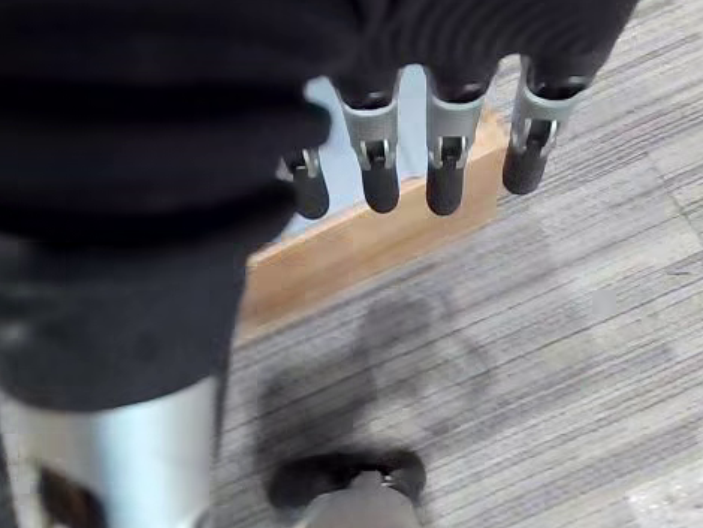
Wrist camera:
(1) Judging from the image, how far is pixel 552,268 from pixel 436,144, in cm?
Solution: Measured in 3D, the distance from pixel 552,268 to pixel 436,144 is 49.3cm.
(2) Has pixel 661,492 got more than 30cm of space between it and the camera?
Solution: yes
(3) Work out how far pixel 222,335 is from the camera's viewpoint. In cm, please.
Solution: Seen from the camera, pixel 222,335 lies at a depth of 9.0cm.
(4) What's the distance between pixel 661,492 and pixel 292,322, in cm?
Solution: From pixel 661,492 to pixel 292,322 it is 47.4cm.
